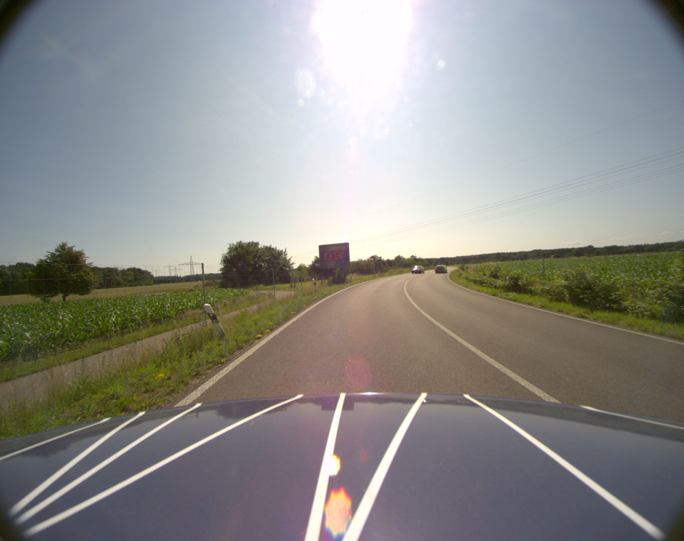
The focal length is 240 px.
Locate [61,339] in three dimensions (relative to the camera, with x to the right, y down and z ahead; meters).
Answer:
(-9.36, 2.20, 7.98)

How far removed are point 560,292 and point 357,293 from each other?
9761 millimetres

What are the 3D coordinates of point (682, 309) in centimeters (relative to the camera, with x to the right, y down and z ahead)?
(861, 91, 610)

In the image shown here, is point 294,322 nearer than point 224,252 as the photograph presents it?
Yes

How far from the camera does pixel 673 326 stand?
244 inches

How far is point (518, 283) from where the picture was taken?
12852mm

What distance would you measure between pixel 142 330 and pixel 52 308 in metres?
12.5

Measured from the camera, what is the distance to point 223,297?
18.0 meters

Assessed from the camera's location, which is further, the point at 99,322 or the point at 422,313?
the point at 99,322

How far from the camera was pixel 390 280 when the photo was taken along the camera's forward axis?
91.5ft

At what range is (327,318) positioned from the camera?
8148 millimetres

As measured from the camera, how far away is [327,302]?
38.8 ft

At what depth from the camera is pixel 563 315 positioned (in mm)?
8191

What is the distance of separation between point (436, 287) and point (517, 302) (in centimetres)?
794

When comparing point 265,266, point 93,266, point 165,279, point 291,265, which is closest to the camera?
point 165,279

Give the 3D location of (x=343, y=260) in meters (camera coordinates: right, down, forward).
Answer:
(-0.01, -1.27, 24.93)

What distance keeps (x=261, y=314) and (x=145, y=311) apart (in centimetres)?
832

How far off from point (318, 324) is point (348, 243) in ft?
62.3

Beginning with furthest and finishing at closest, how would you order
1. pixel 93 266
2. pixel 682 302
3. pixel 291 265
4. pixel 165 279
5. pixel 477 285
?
1. pixel 291 265
2. pixel 93 266
3. pixel 477 285
4. pixel 682 302
5. pixel 165 279

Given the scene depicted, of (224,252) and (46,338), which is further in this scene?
(224,252)

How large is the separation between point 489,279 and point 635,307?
898 cm

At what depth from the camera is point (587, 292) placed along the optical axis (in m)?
8.69

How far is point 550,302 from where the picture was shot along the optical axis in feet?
33.9
